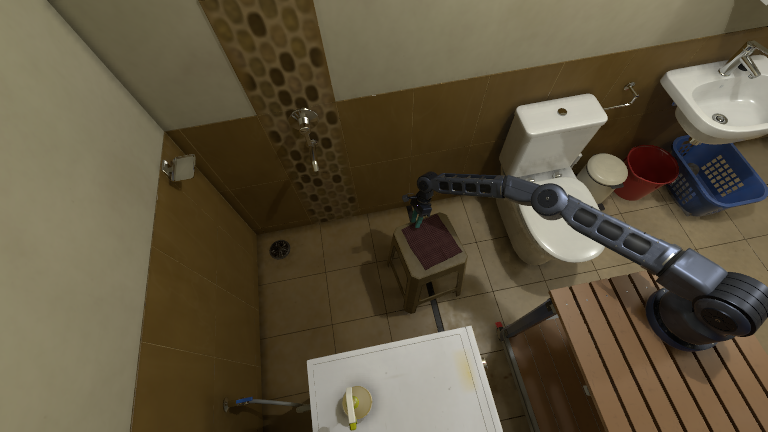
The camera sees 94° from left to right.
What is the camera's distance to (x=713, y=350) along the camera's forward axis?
1.101 meters

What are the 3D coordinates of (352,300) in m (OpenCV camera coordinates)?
(-0.182, 0.488, 2.062)

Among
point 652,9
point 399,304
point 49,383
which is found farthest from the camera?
point 399,304

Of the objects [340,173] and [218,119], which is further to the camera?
[340,173]

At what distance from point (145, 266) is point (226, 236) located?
2.215 ft

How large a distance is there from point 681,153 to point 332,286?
2.374 meters

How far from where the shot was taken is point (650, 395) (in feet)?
3.455

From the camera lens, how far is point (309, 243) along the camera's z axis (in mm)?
2235

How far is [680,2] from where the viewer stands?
1326 mm

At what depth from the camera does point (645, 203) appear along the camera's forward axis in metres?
2.264

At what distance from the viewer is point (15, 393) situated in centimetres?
67.2

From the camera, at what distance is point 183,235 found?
4.533ft

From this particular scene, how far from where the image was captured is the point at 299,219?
7.241 ft

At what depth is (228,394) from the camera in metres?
1.498

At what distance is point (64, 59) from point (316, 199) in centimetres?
122.7

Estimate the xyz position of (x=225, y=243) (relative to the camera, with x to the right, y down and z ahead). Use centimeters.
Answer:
(-78.5, 13.6, 176.6)

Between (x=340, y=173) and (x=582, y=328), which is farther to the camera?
(x=340, y=173)

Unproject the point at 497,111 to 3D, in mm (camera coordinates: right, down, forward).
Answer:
(530, -488, 1667)

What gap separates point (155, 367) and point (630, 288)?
153.5 centimetres

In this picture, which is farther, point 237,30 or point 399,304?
point 399,304

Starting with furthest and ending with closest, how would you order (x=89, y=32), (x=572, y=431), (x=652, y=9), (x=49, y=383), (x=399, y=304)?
(x=399, y=304) → (x=572, y=431) → (x=652, y=9) → (x=89, y=32) → (x=49, y=383)

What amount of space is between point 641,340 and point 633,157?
1539 mm

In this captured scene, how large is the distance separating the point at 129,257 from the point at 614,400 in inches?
58.85
